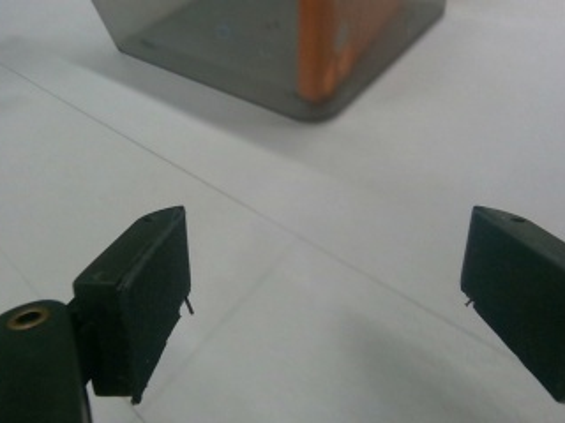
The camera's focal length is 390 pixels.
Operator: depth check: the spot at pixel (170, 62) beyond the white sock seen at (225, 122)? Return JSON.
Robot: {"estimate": null}
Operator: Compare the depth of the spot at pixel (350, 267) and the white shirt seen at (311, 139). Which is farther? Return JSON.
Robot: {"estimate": null}
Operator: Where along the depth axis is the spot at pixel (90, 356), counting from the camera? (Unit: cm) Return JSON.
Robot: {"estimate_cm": 6.7}
